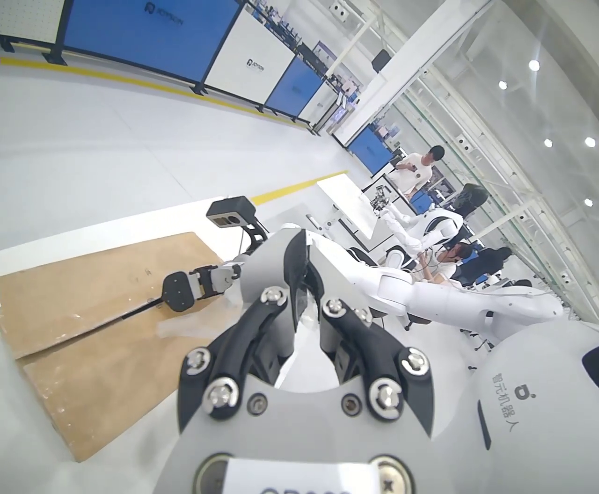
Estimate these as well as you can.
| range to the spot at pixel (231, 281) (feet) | 1.1 |
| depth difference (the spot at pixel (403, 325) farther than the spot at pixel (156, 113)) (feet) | 2.8 |
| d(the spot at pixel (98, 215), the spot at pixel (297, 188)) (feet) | 7.3 |
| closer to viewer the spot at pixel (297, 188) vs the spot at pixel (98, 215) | spot at pixel (98, 215) |
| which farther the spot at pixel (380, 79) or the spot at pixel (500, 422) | spot at pixel (380, 79) |
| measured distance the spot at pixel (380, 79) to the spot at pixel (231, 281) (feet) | 20.4 |
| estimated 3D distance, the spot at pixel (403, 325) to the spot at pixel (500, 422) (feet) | 9.2 |
